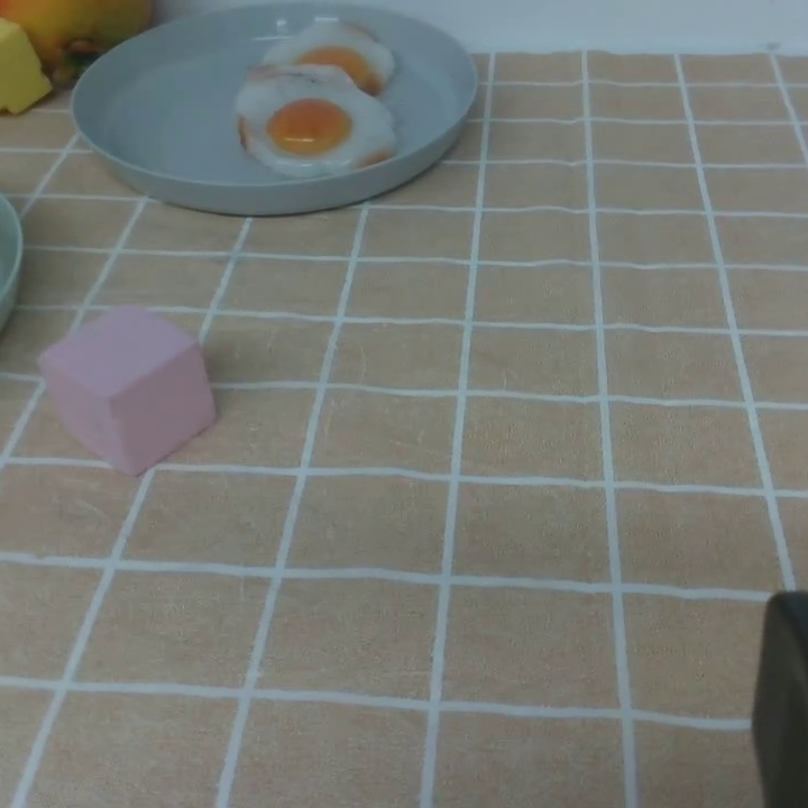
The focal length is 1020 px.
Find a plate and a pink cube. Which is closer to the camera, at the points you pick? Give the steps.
Plate: at (152, 102), depth ≈ 49.6 cm
Pink cube: at (126, 374), depth ≈ 30.3 cm
Depths: 30.3 < 49.6
Closer: pink cube
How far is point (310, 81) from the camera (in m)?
0.484
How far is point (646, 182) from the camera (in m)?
0.443
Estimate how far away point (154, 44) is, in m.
0.513
